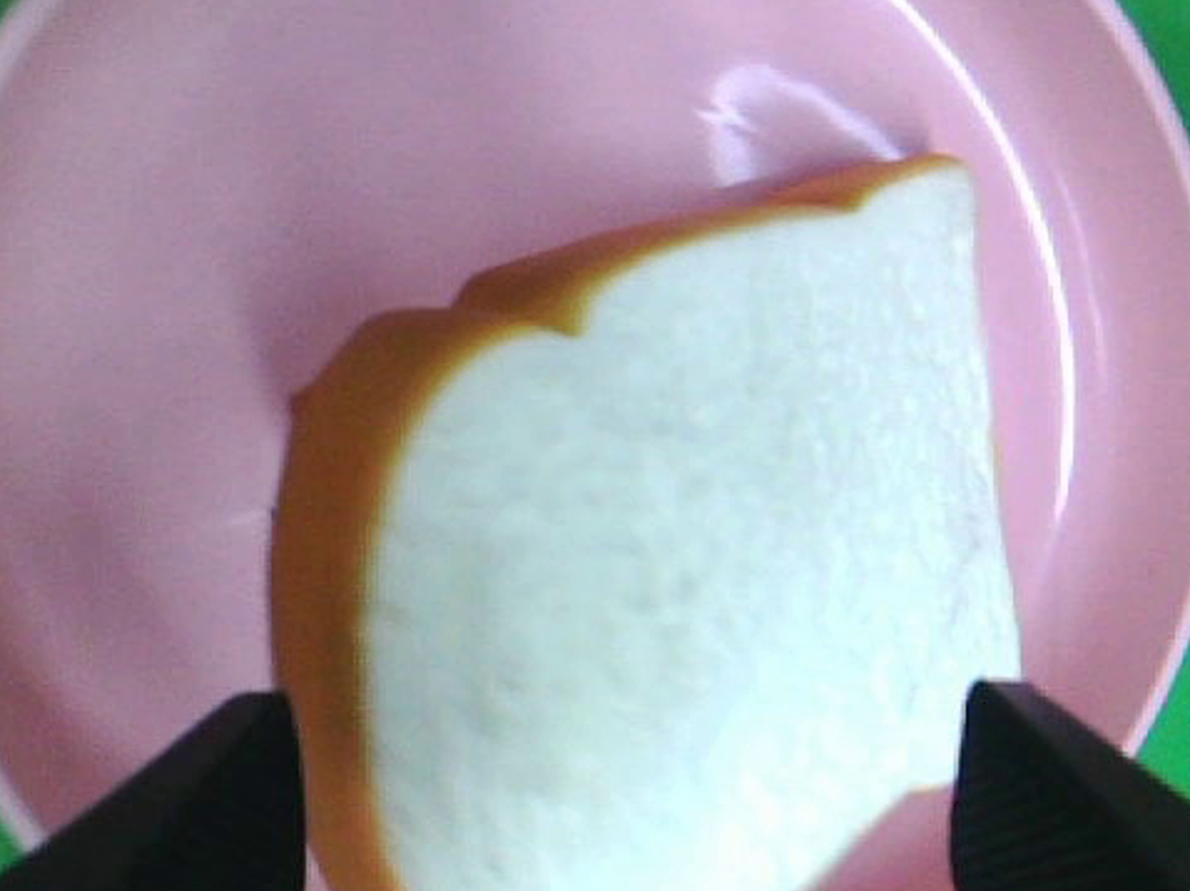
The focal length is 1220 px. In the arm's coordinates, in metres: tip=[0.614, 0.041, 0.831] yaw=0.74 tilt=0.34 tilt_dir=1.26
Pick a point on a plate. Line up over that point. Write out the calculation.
Plate: at (240, 133)
Where the gripper would land: (459, 538)
Offset right in the picture: about -0.033 m
Offset up in the picture: about 0.064 m
Picture right, in the arm's axes = (cos(yaw), sin(yaw)) = (cos(0.74), sin(0.74)) = (0.738, 0.674)
Picture up, in the arm's axes = (-sin(yaw), cos(yaw)) = (-0.674, 0.738)
Move = offset right * picture right + offset up * picture up = -0.033 * (0.738, 0.674) + 0.064 * (-0.674, 0.738) = (-0.067, 0.025) m
Goal = tip + move = (0.614, 0.041) + (-0.067, 0.025) = (0.547, 0.066) m
Distance to move = sqrt((-0.067)^2 + 0.025^2) = 0.072 m
Lined up before moving (within 0.02 m)? 0.072 >= 0.02, so no
